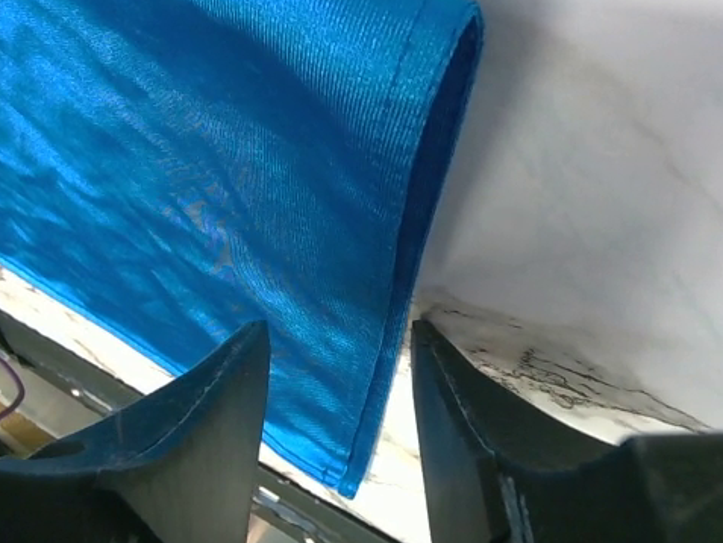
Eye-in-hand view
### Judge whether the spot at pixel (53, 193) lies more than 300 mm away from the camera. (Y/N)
N.

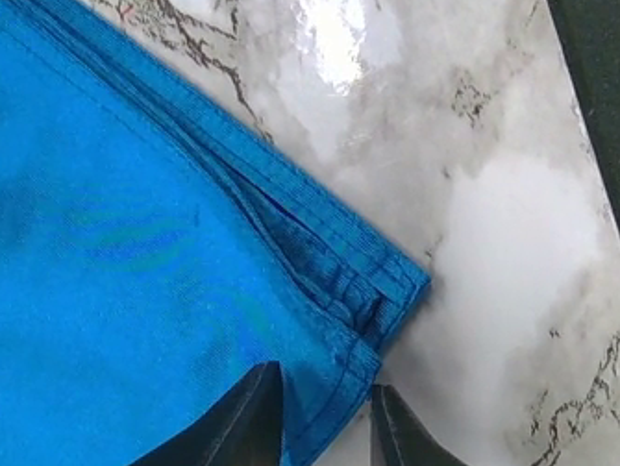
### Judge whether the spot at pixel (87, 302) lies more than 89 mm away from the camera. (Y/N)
Y.

